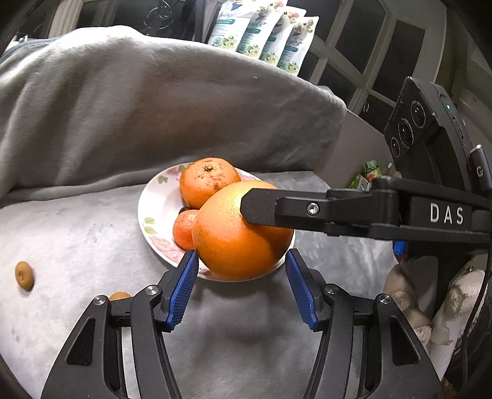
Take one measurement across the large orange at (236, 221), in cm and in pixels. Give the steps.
Actual span ≈ 6.0 cm
Edges: (223, 188), (259, 276)
Span in pixels = √((259 − 223)² + (276 − 188)²) = 95 px
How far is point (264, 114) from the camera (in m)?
0.272
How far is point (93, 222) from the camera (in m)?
0.165
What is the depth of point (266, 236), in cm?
10.4
